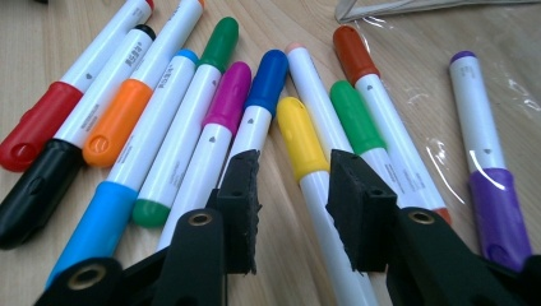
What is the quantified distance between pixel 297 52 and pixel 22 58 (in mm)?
167

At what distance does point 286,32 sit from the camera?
195 mm

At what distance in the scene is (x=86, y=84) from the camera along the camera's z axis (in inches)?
5.77

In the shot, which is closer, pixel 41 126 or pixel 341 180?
pixel 341 180

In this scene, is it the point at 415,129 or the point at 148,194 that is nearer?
the point at 148,194

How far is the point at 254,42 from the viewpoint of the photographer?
0.19 metres

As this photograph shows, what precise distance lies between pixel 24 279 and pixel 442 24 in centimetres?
29.2

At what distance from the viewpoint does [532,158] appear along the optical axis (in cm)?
15.5

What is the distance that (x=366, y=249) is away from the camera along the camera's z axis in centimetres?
7.2

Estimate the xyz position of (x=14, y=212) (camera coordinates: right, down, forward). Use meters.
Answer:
(-0.102, 0.024, 0.110)

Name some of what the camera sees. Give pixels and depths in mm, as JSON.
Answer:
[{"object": "yellow-capped marker", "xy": [300, 137], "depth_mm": 135}]

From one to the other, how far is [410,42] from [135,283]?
0.22 metres

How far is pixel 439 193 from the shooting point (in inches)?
5.03

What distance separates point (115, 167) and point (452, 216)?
16.0cm

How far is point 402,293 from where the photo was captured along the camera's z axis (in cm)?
6.3

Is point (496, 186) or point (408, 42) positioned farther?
point (408, 42)

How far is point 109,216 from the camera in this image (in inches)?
4.38

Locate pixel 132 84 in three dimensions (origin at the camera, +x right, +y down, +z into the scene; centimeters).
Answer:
(-7.1, -3.5, 14.3)
